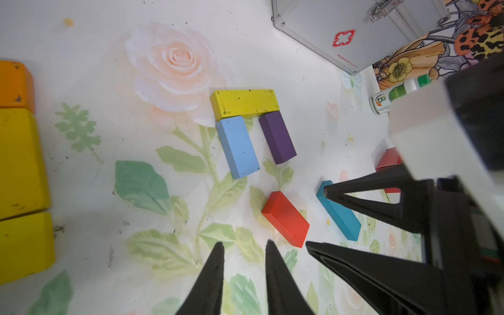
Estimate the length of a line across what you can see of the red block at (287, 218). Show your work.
True size ≈ 3.3 cm
Edge pixels: (276, 229), (297, 210)
Size in the image = √((297 - 276)² + (229 - 210)²) = 28 px
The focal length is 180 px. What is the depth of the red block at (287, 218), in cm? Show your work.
Depth = focal length × true size / size in the image = 180 × 3.3 / 28 = 21.2 cm
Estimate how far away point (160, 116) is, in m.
0.166
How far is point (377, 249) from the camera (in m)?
0.313
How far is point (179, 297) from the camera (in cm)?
14.1
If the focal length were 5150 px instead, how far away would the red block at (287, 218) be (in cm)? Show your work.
Depth = focal length × true size / size in the image = 5150 × 3.3 / 28 = 607.0 cm
